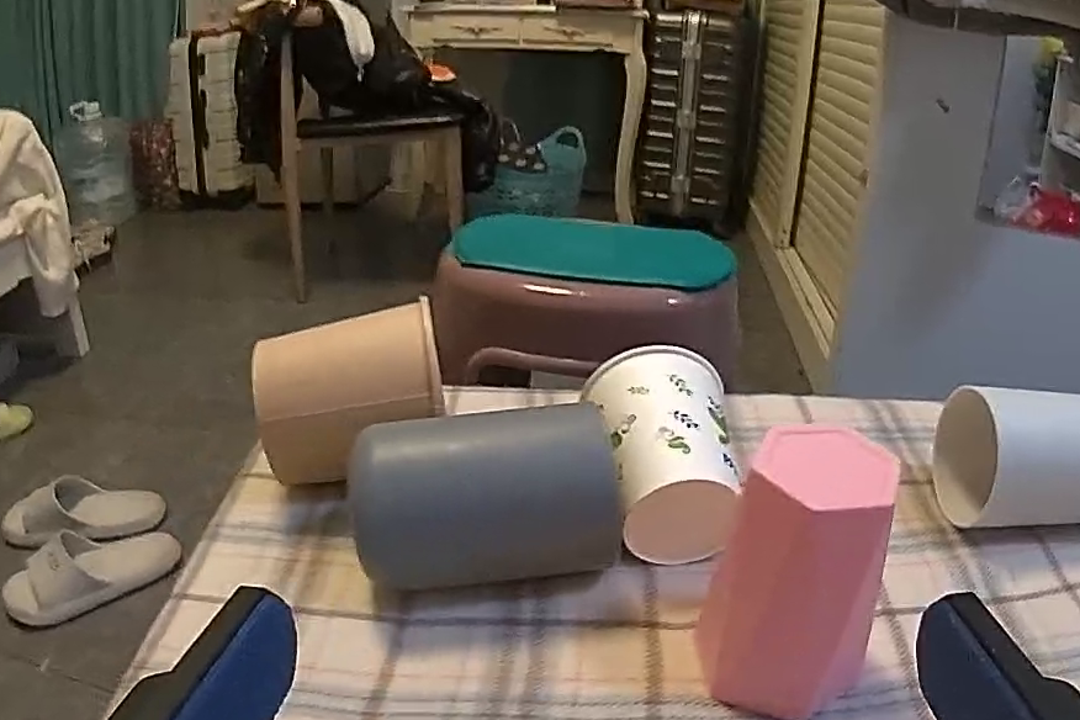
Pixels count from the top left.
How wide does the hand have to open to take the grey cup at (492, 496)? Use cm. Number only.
6.8

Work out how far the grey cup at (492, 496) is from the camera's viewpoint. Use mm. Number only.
281

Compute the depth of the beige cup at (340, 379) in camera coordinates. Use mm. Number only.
329

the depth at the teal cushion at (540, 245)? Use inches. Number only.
32.5

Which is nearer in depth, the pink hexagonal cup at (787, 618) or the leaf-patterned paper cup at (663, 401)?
pink hexagonal cup

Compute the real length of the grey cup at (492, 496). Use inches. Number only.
4.0

